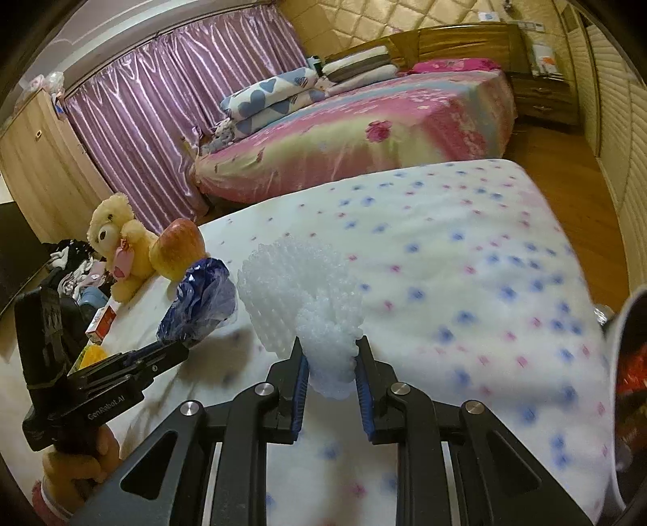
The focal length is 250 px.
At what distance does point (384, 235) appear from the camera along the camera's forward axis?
8.61 inches

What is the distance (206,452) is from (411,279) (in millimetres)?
162

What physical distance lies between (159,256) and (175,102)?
8.080ft

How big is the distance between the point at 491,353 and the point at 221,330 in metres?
0.22

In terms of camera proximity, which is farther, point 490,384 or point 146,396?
point 146,396

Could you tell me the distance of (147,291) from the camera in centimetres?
38.8

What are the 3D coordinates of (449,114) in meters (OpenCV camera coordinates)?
(0.319, -0.433, 0.497)

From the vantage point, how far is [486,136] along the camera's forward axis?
0.63 m

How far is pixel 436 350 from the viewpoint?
132mm

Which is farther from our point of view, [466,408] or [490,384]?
[490,384]

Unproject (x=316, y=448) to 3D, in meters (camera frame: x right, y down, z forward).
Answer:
(-0.007, 0.097, 0.118)

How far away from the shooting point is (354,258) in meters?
0.21

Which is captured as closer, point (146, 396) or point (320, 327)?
point (320, 327)

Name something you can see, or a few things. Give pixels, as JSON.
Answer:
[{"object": "white foam fruit net", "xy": [303, 300]}]

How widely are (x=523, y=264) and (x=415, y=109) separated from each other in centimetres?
53.9

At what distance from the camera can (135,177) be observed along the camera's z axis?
5.479 feet

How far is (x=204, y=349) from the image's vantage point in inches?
8.40

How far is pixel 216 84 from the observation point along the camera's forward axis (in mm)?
1797
